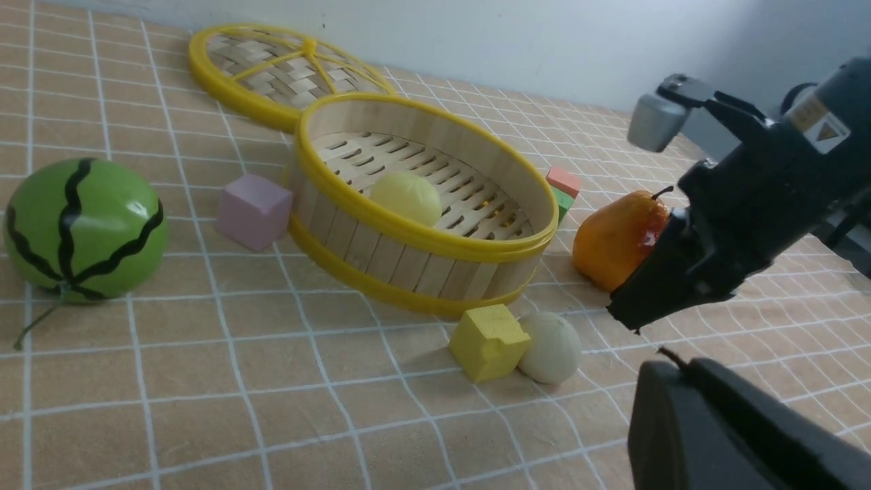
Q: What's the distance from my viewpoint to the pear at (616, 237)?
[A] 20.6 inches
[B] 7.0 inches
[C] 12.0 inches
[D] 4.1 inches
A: A
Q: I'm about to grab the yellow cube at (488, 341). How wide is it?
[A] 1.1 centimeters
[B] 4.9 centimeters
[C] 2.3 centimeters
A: B
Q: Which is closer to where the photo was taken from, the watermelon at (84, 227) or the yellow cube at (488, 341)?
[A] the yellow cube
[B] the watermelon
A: B
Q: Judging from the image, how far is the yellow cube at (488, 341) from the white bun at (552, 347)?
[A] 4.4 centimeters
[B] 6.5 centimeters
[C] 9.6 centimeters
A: A
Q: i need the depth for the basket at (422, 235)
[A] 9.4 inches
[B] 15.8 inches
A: B
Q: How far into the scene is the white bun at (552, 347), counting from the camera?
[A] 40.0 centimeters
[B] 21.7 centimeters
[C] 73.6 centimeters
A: A
